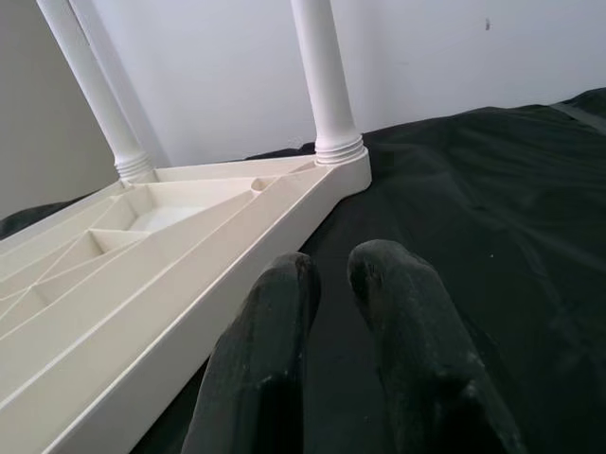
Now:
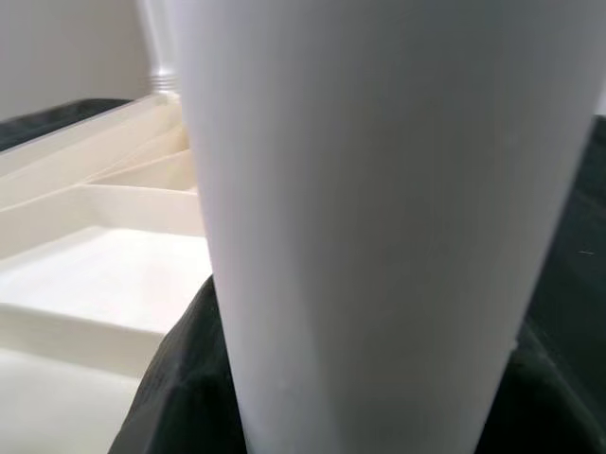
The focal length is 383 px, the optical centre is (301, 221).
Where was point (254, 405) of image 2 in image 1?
out of view
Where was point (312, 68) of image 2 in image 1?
out of view
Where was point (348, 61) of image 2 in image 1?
out of view
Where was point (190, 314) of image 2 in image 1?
on the gripper
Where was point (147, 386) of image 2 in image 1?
on the gripper
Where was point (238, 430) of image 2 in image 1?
out of view
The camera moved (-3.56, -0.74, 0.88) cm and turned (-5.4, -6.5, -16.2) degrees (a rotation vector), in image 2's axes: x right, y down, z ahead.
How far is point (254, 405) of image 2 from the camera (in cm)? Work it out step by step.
Match in image 1: out of view, so can't triangulate
Depth ≈ 5.8 cm
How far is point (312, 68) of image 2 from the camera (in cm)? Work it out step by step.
Match in image 1: out of view, so can't triangulate
Depth ≈ 4.1 cm
